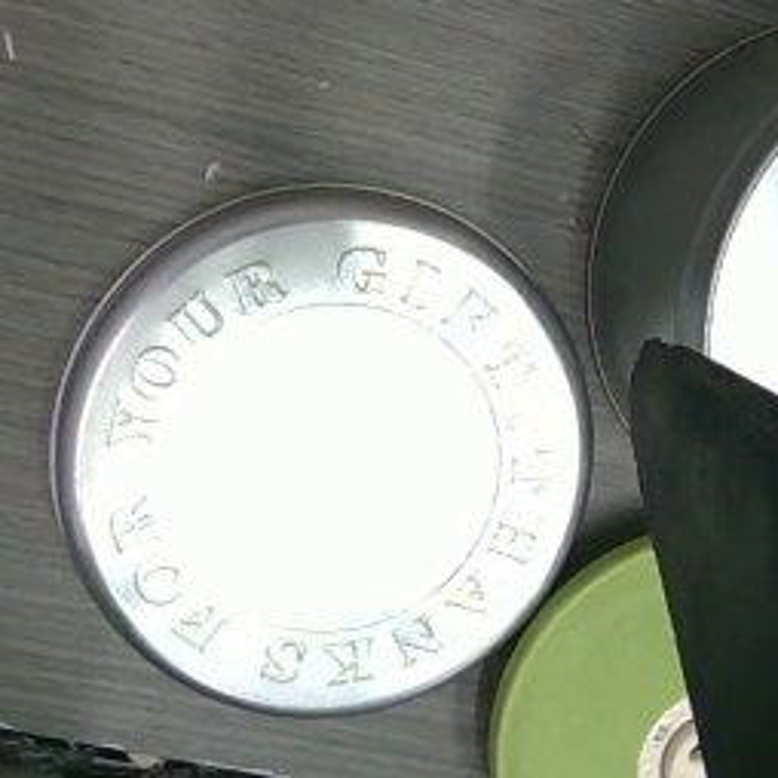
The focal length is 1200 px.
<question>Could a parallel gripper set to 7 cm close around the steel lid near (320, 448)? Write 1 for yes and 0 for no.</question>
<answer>0</answer>
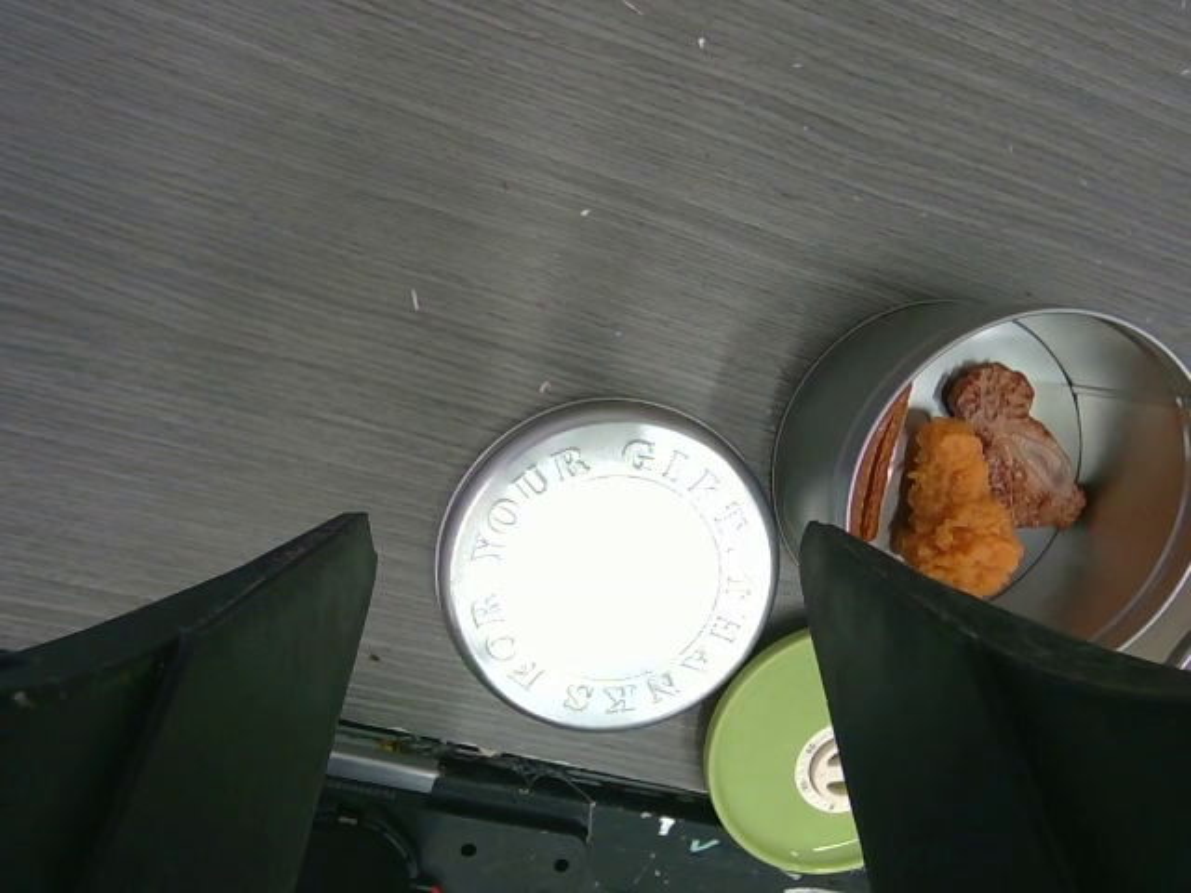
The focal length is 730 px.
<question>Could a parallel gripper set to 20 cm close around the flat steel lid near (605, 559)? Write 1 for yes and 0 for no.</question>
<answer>1</answer>
